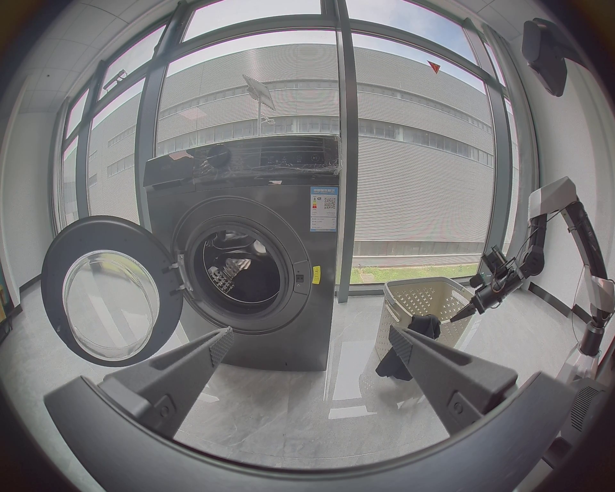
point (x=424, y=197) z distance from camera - 97.6 cm
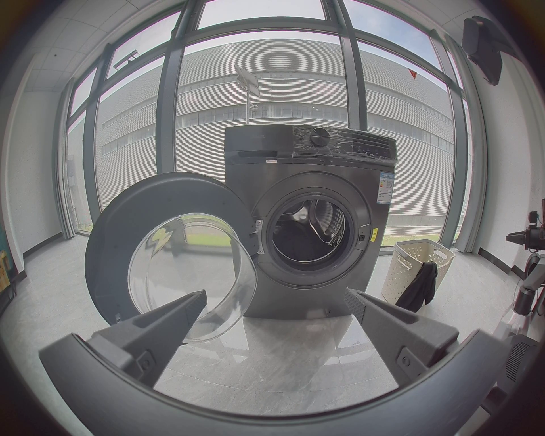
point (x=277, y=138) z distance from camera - 40.6 cm
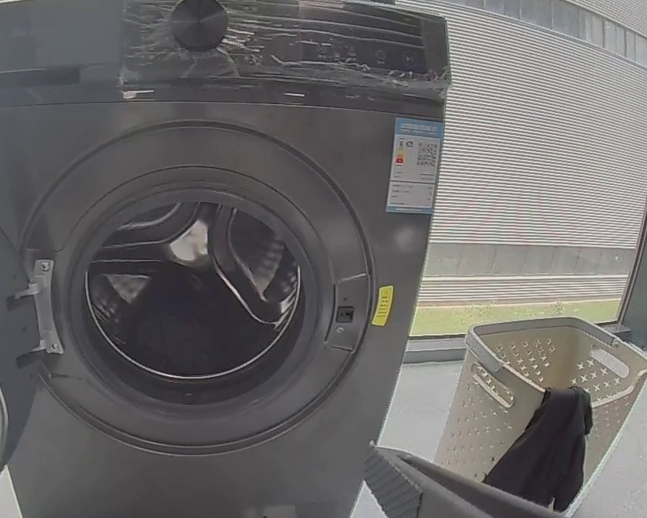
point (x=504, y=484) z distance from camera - 65.0 cm
